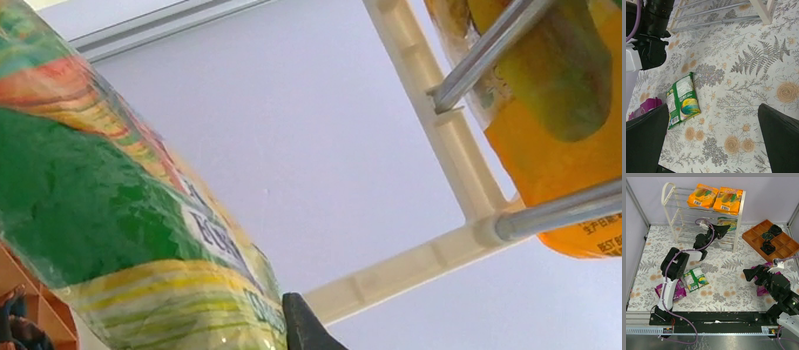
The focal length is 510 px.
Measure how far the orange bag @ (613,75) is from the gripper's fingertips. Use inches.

4.6

